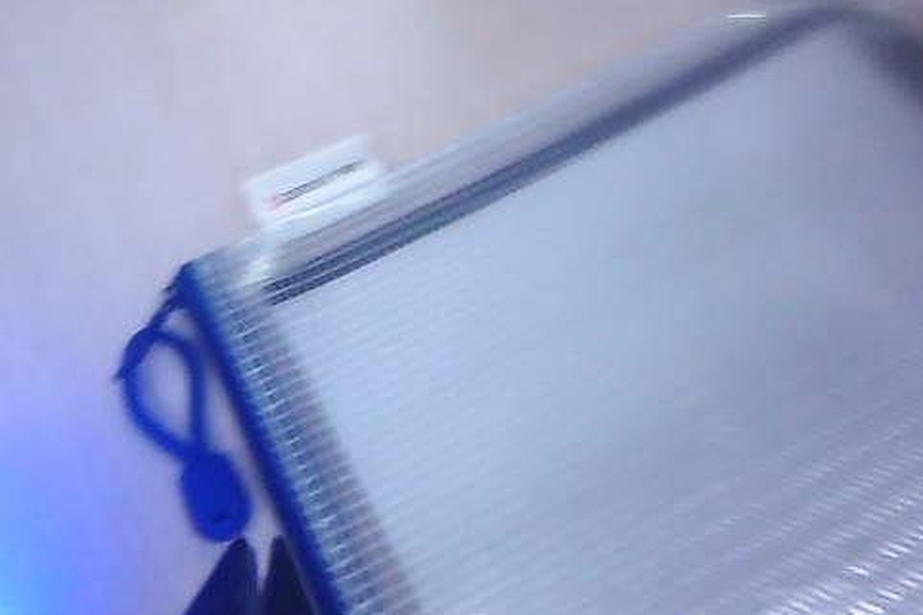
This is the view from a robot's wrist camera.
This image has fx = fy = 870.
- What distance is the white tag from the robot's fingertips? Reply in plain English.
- Looks like 17.6 centimeters.
